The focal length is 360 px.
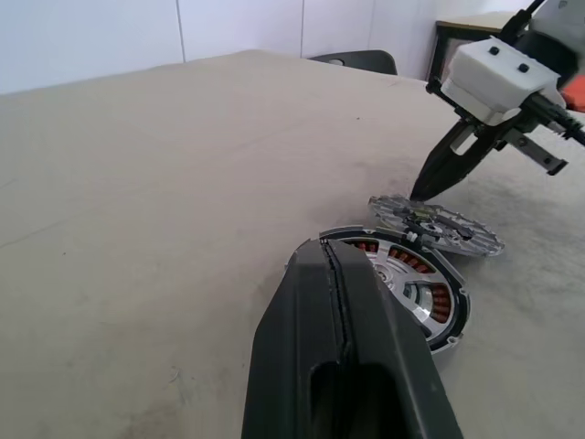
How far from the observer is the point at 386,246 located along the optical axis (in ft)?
0.690

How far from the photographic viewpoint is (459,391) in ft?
0.523

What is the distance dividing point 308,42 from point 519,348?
92.0 centimetres

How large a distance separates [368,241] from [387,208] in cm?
4.1

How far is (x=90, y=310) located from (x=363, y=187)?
0.224 m

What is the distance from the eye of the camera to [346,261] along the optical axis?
8.0 centimetres

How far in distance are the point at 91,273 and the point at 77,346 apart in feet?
0.180

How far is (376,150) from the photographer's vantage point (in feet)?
1.247

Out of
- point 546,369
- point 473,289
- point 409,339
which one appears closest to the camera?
point 409,339

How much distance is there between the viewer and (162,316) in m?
0.191

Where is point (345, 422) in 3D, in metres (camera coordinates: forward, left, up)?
(0.061, -0.009, -0.035)

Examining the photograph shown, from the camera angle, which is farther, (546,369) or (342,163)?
(342,163)

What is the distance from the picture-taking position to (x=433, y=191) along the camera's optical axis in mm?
278

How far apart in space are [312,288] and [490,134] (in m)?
0.224

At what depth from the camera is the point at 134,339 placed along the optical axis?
0.584ft

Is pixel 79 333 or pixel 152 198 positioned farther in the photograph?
pixel 152 198

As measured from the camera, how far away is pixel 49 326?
183 millimetres

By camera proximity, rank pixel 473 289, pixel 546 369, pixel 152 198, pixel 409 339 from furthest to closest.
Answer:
pixel 152 198 > pixel 473 289 > pixel 546 369 > pixel 409 339

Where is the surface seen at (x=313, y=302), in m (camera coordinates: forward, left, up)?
(0.066, -0.004, -0.015)

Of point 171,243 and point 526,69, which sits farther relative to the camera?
point 171,243

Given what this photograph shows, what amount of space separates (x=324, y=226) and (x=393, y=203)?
0.169ft

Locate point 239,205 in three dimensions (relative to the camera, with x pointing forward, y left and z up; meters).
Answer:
(0.283, 0.041, 0.012)

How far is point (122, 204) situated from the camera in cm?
28.1
